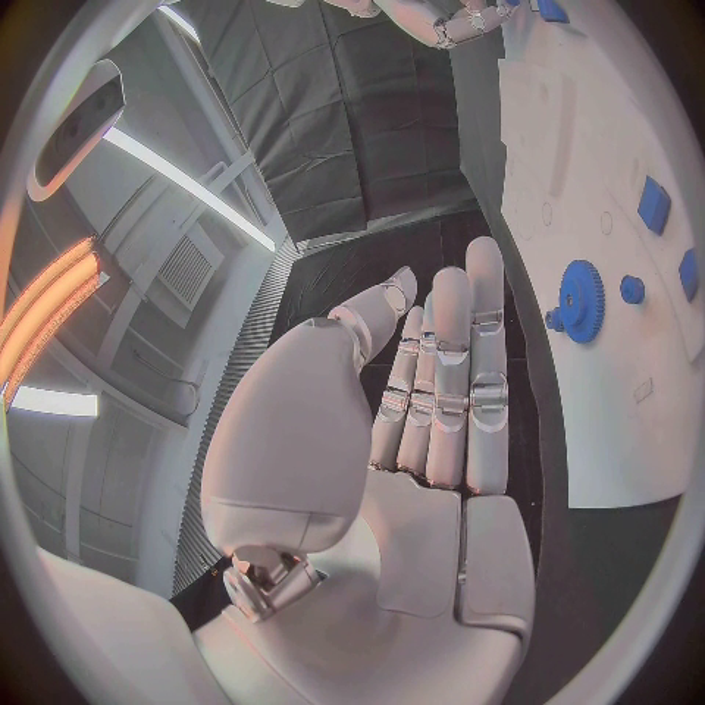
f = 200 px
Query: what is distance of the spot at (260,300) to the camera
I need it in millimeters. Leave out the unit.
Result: 1422
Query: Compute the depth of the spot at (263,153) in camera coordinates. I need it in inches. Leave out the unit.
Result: 36.3
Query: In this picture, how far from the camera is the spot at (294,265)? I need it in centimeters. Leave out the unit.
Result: 138.6
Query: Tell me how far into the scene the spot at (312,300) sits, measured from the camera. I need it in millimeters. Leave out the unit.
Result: 1124
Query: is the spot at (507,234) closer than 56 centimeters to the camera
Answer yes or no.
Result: Yes.
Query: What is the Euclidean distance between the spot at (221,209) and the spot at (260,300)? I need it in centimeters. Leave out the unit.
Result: 68.6
